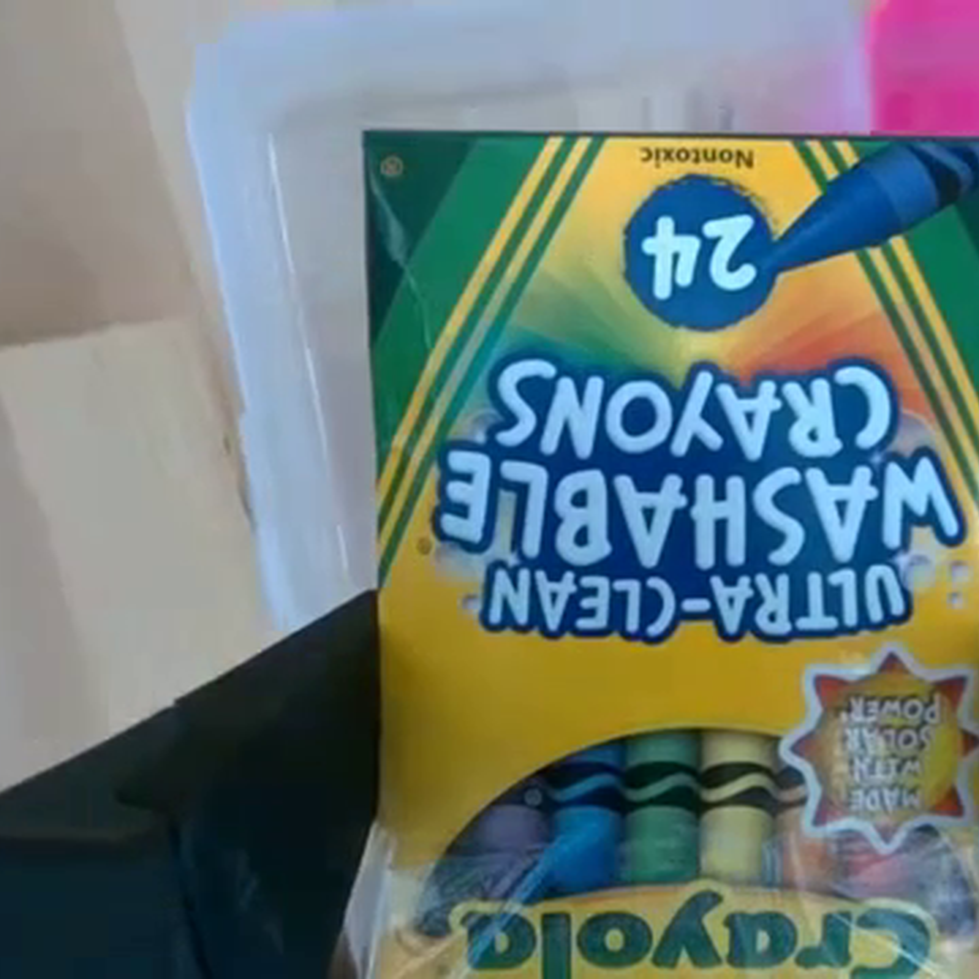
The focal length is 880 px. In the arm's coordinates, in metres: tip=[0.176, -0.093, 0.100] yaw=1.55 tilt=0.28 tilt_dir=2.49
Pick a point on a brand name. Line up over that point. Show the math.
Brand name: pixel (692, 939)
Going straight down, the gripper lands at: (664, 640)
Error right in the image: about -0.003 m
Error up in the image: about -0.024 m
Image right, in the arm's axes = (cos(yaw), sin(yaw)) = (cos(1.55), sin(1.55)) = (0.021, 1.000)
Image up, in the arm's axes = (-sin(yaw), cos(yaw)) = (-1.000, 0.021)
Move = error right * image right + error up * image up = -0.003 * (0.021, 1.000) + (-0.024) * (-1.000, 0.021) = (0.024, -0.004) m
Target = tip + move = (0.176, -0.093) + (0.024, -0.004) = (0.200, -0.097) m
Length of the move = sqrt(0.024^2 + (-0.004)^2) = 0.024 m
Lined up before the move (within 0.02 m)? 0.024 >= 0.02, so no
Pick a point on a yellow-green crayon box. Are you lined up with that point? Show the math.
Yellow-green crayon box: pixel (686, 490)
Going straight down, the gripper lands at: (664, 640)
Error right in the image: about -0.003 m
Error up in the image: about 0.021 m
Image right, in the arm's axes = (cos(yaw), sin(yaw)) = (cos(1.55), sin(1.55)) = (0.021, 1.000)
Image up, in the arm's axes = (-sin(yaw), cos(yaw)) = (-1.000, 0.021)
Move = error right * image right + error up * image up = -0.003 * (0.021, 1.000) + 0.021 * (-1.000, 0.021) = (-0.021, -0.003) m
Target = tip + move = (0.176, -0.093) + (-0.021, -0.003) = (0.155, -0.096) m
Length of the move = sqrt((-0.021)^2 + (-0.003)^2) = 0.021 m
Lined up (within 0.02 m)? 0.021 >= 0.02, so no
